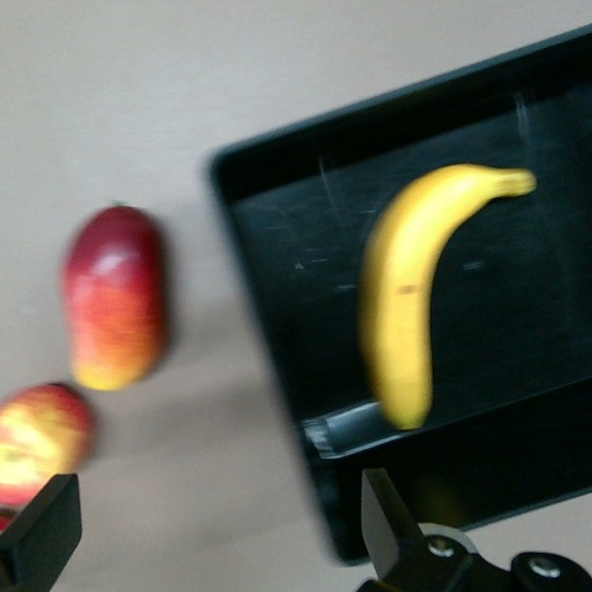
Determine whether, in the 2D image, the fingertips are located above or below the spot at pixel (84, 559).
Above
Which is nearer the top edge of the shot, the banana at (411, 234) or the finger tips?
The banana at (411, 234)
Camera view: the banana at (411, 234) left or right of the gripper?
Right
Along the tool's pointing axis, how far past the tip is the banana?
~144 mm
